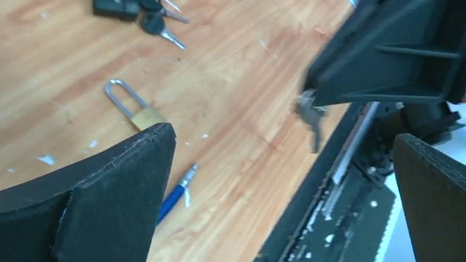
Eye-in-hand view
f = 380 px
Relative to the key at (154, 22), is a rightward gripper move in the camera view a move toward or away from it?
away from
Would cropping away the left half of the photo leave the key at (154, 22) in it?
no
